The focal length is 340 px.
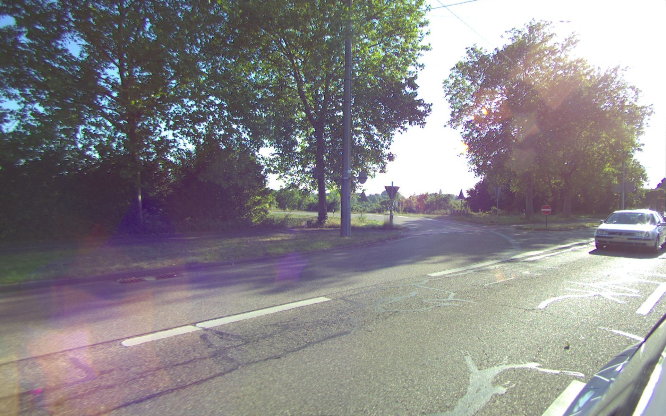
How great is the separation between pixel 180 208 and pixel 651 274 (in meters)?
20.5

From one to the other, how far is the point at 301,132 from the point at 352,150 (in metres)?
6.42

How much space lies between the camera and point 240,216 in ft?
72.6

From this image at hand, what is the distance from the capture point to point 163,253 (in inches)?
373

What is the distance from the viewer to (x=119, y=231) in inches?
580

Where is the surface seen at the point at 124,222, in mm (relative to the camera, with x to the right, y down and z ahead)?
(-8842, 764, 14915)

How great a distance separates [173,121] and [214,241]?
4.69 meters

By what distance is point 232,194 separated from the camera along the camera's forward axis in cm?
2140

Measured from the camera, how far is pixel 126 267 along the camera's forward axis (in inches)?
294

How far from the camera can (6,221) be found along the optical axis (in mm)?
12213

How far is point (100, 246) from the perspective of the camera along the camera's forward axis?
1168 centimetres

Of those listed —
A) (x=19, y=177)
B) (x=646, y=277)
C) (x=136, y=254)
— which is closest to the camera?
(x=646, y=277)

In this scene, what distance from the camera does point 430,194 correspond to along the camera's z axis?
65.4m

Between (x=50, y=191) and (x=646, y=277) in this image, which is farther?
(x=50, y=191)

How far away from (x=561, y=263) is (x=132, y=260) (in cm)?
1085

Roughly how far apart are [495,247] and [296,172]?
15842mm

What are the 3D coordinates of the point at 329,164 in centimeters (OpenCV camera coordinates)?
(6, -252, 2266)

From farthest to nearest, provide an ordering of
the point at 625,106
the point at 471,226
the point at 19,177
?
1. the point at 625,106
2. the point at 471,226
3. the point at 19,177

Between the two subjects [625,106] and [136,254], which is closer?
[136,254]

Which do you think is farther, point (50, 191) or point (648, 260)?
point (50, 191)

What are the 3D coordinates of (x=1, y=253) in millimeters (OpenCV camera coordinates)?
(-8795, 1279, 9248)

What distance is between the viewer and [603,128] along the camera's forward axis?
110ft

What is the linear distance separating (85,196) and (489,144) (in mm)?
28696
